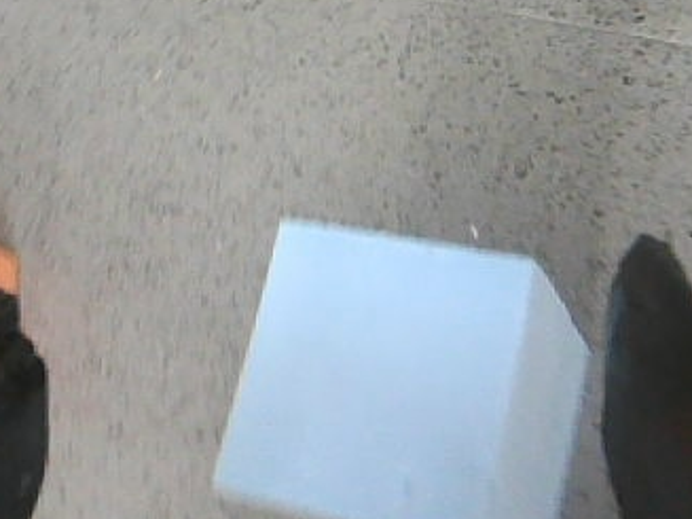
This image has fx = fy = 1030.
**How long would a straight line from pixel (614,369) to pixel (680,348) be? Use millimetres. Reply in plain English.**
The real-world distance between pixel (614,369) and pixel (680,348) is approximately 17 mm.

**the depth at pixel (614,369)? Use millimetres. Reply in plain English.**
Pixel (614,369) has a depth from the camera of 115 mm.

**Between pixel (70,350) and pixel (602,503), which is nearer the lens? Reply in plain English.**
Of the two, pixel (602,503) and pixel (70,350), the one nearest the camera is pixel (602,503).

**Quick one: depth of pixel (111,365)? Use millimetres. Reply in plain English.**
The z-distance from the camera to pixel (111,365) is 376 mm.

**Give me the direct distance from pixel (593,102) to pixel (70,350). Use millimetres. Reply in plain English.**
Measured point to point, pixel (593,102) and pixel (70,350) are 205 mm apart.

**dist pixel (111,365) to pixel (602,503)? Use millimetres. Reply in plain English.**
In the real scene, pixel (111,365) and pixel (602,503) are separated by 173 mm, point to point.

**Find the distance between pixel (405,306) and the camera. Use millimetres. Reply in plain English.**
The camera is separated from pixel (405,306) by 221 mm.

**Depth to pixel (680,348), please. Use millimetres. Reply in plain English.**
The camera is separated from pixel (680,348) by 99 mm.

